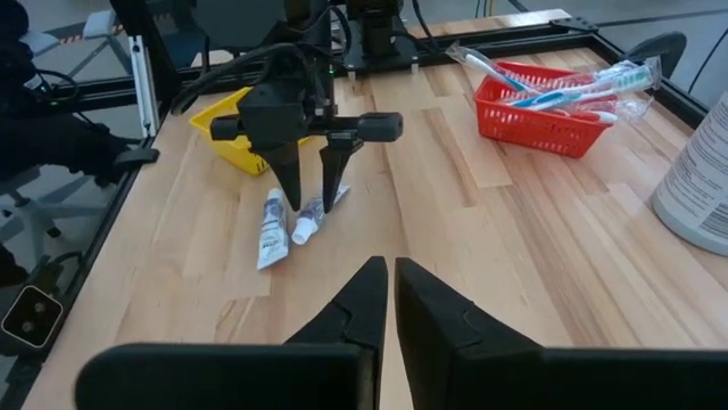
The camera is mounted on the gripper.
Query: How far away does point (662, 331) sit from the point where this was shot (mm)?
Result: 291 millimeters
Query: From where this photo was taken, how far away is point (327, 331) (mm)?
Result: 62 millimeters
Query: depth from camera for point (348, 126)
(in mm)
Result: 338 millimeters
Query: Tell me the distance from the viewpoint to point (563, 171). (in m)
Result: 0.427 meters
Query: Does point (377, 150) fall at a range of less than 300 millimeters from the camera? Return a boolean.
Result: false
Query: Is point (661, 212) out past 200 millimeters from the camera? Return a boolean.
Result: true
